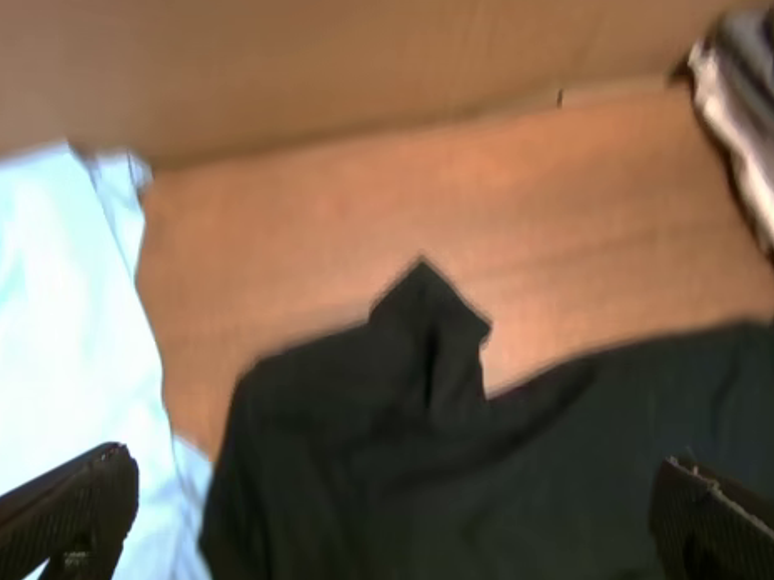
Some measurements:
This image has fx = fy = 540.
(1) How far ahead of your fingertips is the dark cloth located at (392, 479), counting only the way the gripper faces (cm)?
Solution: 24.5
